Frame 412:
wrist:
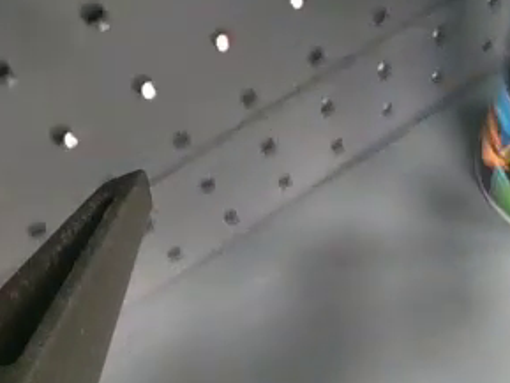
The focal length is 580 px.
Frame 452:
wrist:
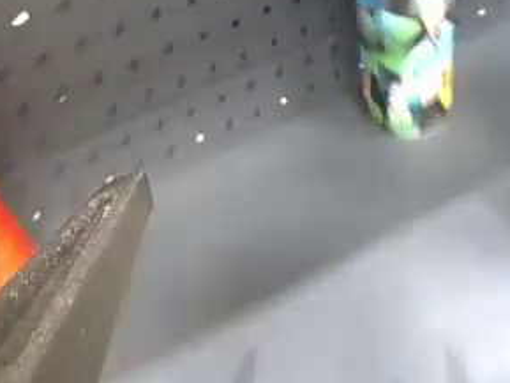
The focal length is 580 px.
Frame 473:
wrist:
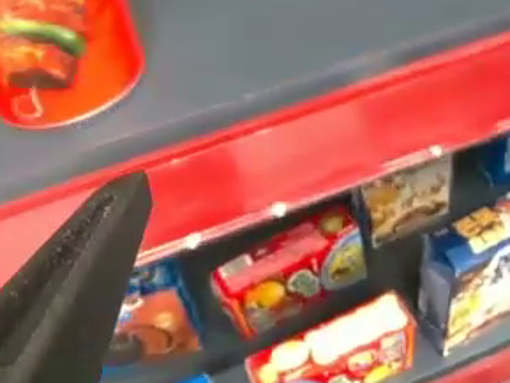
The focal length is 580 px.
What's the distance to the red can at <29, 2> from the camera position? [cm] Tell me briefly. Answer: Looks like 19.1 cm.
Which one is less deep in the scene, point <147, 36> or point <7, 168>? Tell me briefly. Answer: That would be point <7, 168>.
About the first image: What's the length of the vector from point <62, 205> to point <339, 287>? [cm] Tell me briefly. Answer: They're about 9.4 cm apart.
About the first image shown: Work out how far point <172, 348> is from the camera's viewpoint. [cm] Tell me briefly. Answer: Depth: 20.6 cm.
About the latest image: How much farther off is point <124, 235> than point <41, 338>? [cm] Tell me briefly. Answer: Around 2.9 cm deeper.
